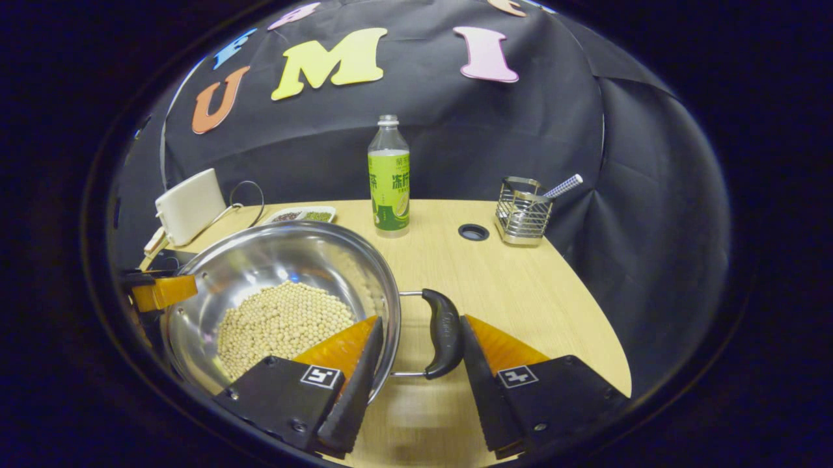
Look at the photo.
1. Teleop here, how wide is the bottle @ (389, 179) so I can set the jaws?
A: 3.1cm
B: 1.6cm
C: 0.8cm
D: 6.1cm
D
